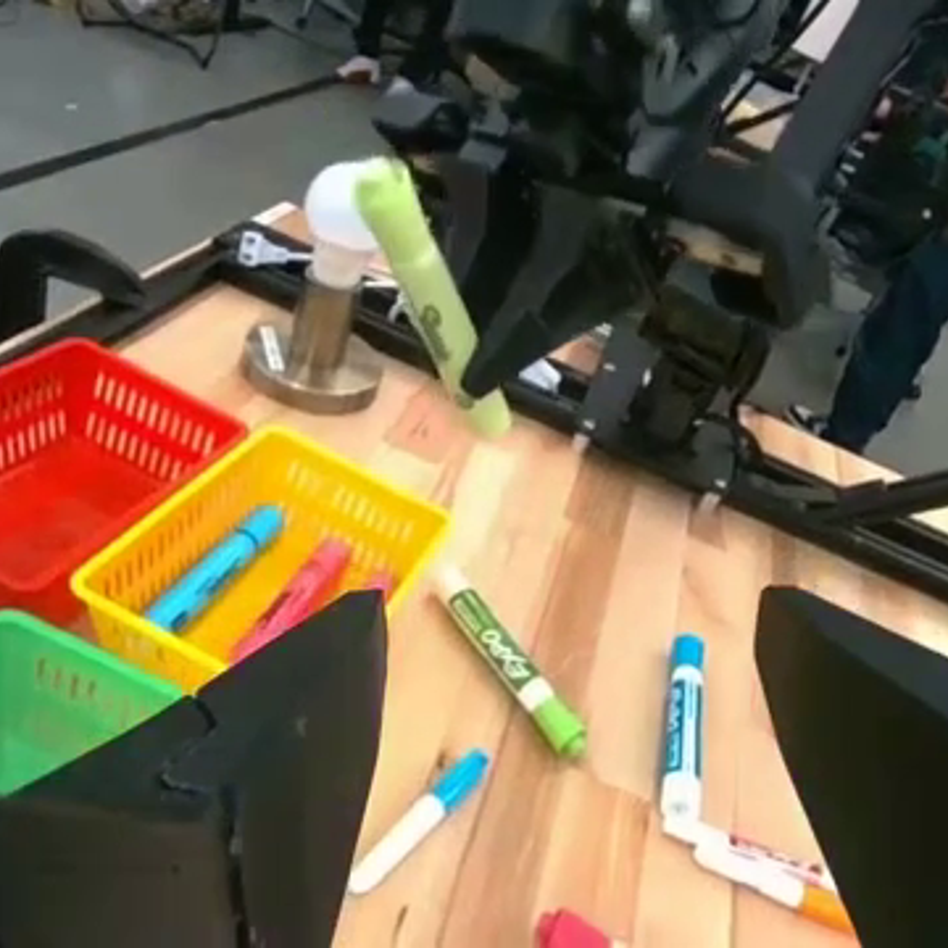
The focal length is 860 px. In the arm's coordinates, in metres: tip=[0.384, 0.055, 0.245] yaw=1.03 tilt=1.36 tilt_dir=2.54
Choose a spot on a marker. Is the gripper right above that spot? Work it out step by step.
Marker: pixel (454, 786)
Spot straight below the gripper: below the image
Offset right in the image ≈ 0.034 m
Offset up in the image ≈ 0.158 m
Image right, in the arm's axes = (cos(yaw), sin(yaw)) = (cos(1.03), sin(1.03)) = (0.515, 0.857)
Image up, in the arm's axes = (-sin(yaw), cos(yaw)) = (-0.857, 0.515)
Move = offset right × image right + offset up × image up = 0.034 × (0.515, 0.857) + 0.158 × (-0.857, 0.515) = (-0.118, 0.111) m
Goal = tip + move = (0.384, 0.055) + (-0.118, 0.111) = (0.266, 0.166) m
Distance to move = √((-0.118)² + 0.111²) = 0.162 m
Lined up (within 0.02 m)? 0.162 ≥ 0.02, so no
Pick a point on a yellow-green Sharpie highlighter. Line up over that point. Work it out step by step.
Yellow-green Sharpie highlighter: pixel (388, 206)
Spot straight below the gripper: below the image
Offset right in the image ≈ -0.045 m
Offset up in the image ≈ 0.169 m
Image right, in the arm's axes = (cos(yaw), sin(yaw)) = (cos(1.03), sin(1.03)) = (0.515, 0.857)
Image up, in the arm's axes = (-sin(yaw), cos(yaw)) = (-0.857, 0.515)
Move = offset right × image right + offset up × image up = -0.045 × (0.515, 0.857) + 0.169 × (-0.857, 0.515) = (-0.168, 0.048) m
Goal = tip + move = (0.384, 0.055) + (-0.168, 0.048) = (0.216, 0.103) m
Distance to move = √((-0.168)² + 0.048²) = 0.175 m
Lined up before the move (within 0.02 m)? 0.175 ≥ 0.02, so no
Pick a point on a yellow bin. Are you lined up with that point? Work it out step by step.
Yellow bin: pixel (283, 472)
Spot straight below the gripper: below the image
Offset right in the image ≈ -0.079 m
Offset up in the image ≈ 0.307 m
Image right, in the arm's axes = (cos(yaw), sin(yaw)) = (cos(1.03), sin(1.03)) = (0.515, 0.857)
Image up, in the arm's axes = (-sin(yaw), cos(yaw)) = (-0.857, 0.515)
Move = offset right × image right + offset up × image up = -0.079 × (0.515, 0.857) + 0.307 × (-0.857, 0.515) = (-0.304, 0.090) m
Goal = tip + move = (0.384, 0.055) + (-0.304, 0.090) = (0.080, 0.145) m
Distance to move = √((-0.304)² + 0.090²) = 0.317 m
Lined up (within 0.02 m)? 0.317 ≥ 0.02, so no
